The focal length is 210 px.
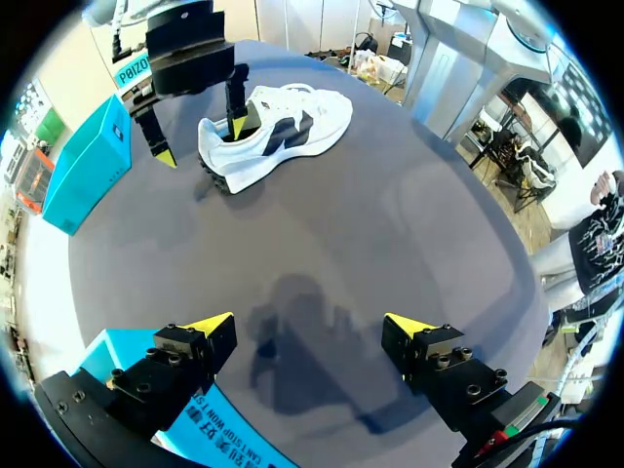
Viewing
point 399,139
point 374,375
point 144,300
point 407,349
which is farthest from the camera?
point 399,139

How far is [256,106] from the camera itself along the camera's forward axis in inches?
9.57

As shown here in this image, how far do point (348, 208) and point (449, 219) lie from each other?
191 mm

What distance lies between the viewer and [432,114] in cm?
57.3

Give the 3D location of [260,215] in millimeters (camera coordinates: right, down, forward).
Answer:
(-73, -34, 299)

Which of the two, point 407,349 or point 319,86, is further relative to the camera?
point 319,86

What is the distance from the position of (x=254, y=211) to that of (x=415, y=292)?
0.267 m

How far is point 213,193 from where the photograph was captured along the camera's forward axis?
311mm

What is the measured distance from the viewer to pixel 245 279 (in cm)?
26.7

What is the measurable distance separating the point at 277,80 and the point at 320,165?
13.59 inches

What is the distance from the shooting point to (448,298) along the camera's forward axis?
260mm

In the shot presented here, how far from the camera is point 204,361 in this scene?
2.62 inches

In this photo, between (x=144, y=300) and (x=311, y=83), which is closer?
(x=144, y=300)

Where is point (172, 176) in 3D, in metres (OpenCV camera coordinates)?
(-0.271, -0.121, 0.325)

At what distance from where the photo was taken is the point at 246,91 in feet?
1.381

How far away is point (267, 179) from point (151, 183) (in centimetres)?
25.8

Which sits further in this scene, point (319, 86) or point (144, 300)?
point (319, 86)

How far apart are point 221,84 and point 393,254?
639 millimetres

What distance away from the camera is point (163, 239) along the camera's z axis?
0.928 ft

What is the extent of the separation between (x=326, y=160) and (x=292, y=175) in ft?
0.216

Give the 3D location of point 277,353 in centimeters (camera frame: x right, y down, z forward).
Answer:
(-4.3, 14.8, 23.5)

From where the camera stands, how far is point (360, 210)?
0.305m

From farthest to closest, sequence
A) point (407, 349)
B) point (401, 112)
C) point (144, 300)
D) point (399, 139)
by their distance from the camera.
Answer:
1. point (401, 112)
2. point (399, 139)
3. point (144, 300)
4. point (407, 349)
